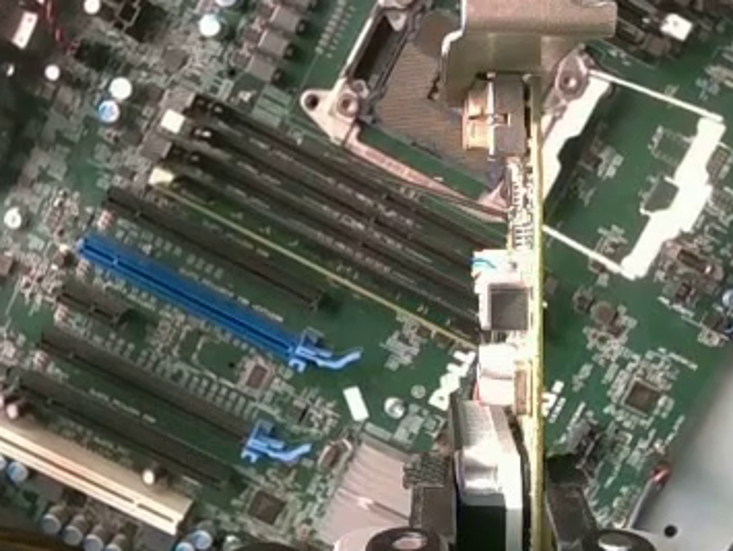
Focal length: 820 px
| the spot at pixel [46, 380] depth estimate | 13.2 inches |
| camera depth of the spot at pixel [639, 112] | 11.9 inches |
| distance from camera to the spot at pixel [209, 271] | 12.7 inches |
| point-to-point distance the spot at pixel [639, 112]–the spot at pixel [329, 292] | 5.5 inches |
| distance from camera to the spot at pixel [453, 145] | 12.1 inches |
